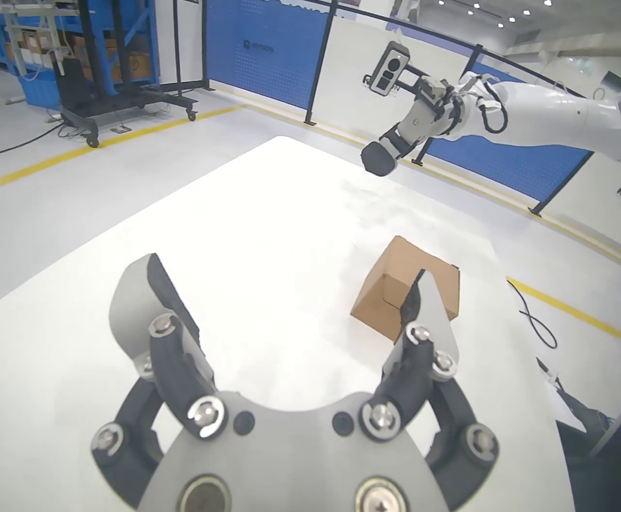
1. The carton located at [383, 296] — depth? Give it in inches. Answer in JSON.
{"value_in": 9.5}
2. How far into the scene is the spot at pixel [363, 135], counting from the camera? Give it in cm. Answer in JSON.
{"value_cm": 281.6}
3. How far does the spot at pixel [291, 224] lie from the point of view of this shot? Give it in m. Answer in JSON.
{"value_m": 0.378}
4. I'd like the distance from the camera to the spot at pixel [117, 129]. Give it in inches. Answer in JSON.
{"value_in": 69.4}
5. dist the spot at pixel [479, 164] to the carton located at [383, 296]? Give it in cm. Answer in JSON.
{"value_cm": 328.2}
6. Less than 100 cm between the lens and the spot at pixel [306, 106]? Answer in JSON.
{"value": false}
